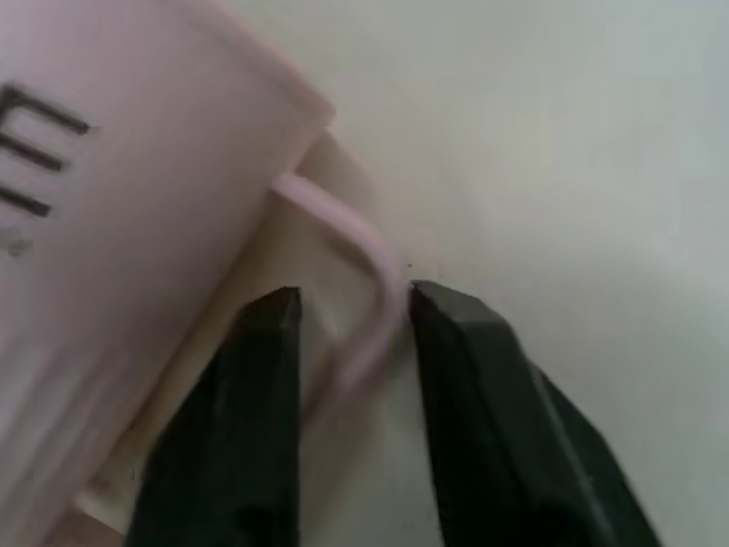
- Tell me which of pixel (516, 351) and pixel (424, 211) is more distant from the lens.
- Farther: pixel (424, 211)
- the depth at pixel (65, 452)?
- Looks like 8.1 cm.
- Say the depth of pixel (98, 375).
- About 7.7 cm from the camera.
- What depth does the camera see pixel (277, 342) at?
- 7.4 cm, roughly.
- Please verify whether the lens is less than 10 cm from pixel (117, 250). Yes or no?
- yes
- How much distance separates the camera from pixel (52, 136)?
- Its depth is about 6.3 cm.
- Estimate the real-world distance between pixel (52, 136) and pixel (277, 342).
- About 3.3 cm apart.
